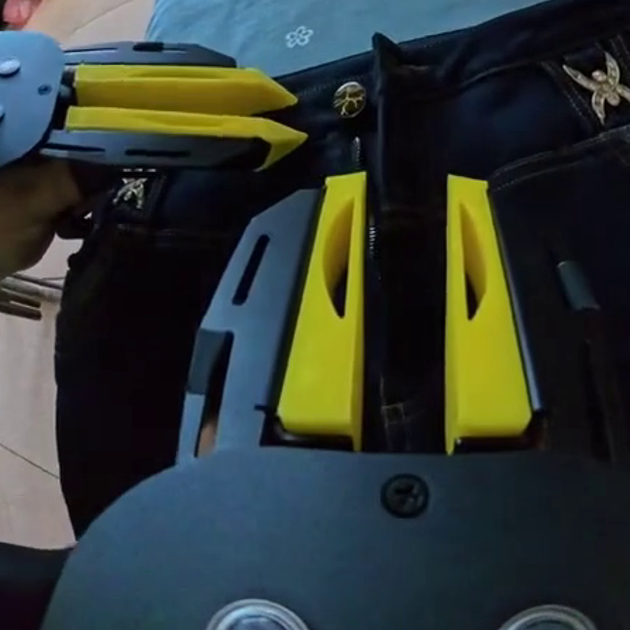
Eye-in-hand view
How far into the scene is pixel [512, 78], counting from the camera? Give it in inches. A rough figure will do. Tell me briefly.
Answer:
In this image, the depth of pixel [512, 78] is roughly 10 in.
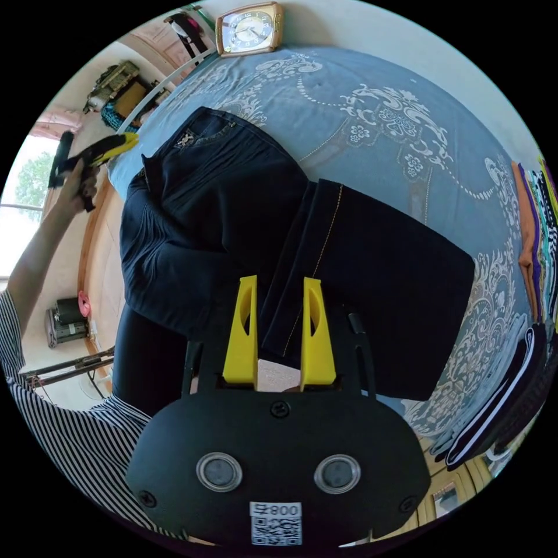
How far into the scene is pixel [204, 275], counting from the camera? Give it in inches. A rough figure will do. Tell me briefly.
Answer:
In this image, the depth of pixel [204, 275] is roughly 11 in.
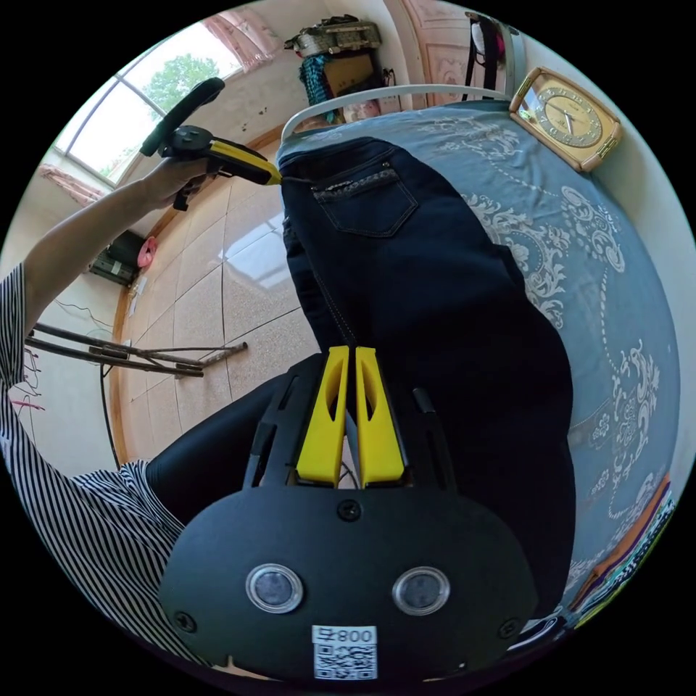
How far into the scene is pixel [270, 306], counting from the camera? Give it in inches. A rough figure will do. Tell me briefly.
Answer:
In this image, the depth of pixel [270, 306] is roughly 54 in.
